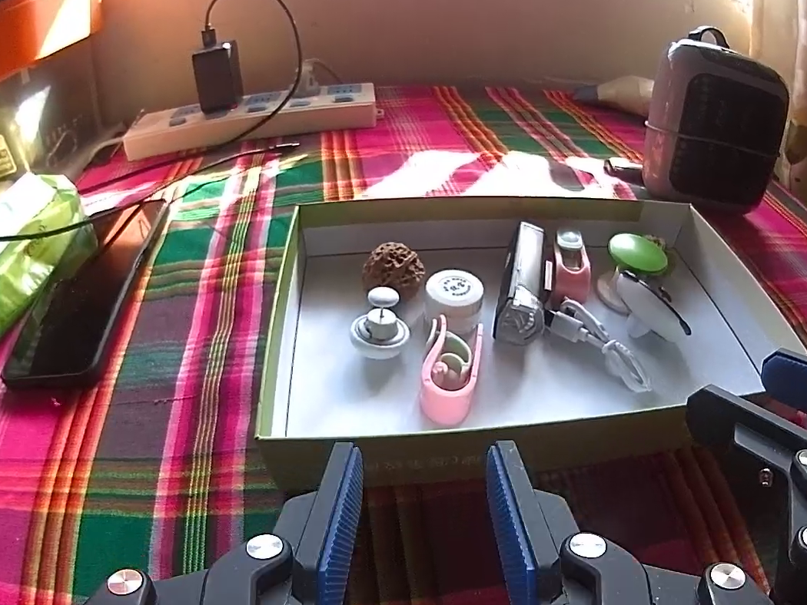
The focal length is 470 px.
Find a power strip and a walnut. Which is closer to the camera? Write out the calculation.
Power strip: pixel (340, 106), depth: about 39.1 cm
Walnut: pixel (395, 266), depth: about 21.9 cm
Comparison: 21.9 < 39.1
Answer: walnut
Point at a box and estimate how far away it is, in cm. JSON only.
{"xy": [549, 397], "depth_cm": 19.9}
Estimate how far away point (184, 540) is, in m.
0.149
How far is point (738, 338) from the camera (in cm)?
22.6
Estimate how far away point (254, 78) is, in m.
0.496
